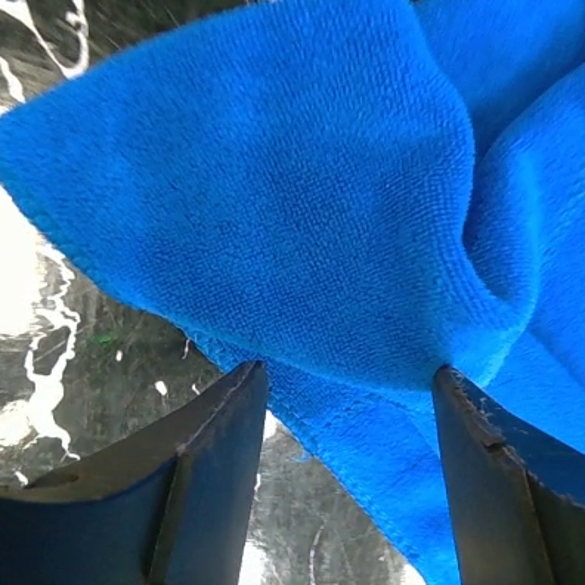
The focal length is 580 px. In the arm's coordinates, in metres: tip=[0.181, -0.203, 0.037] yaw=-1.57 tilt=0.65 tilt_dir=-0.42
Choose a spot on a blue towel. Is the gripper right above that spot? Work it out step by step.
Blue towel: pixel (517, 178)
Going straight down, the gripper lands at: (349, 384)
Offset right in the picture ≈ 0.043 m
Offset up in the picture ≈ 0.053 m
Picture right, in the arm's axes = (cos(yaw), sin(yaw)) = (cos(-1.57), sin(-1.57)) = (0.001, -1.000)
Picture up, in the arm's axes = (-sin(yaw), cos(yaw)) = (1.000, 0.001)
Move = offset right × picture right + offset up × picture up = 0.043 × (0.001, -1.000) + 0.053 × (1.000, 0.001) = (0.053, -0.043) m
New position = tip + move = (0.181, -0.203) + (0.053, -0.043) = (0.234, -0.246) m
Distance to move = √(0.053² + (-0.043)²) = 0.068 m
Lined up (within 0.02 m)? 0.068 ≥ 0.02, so no
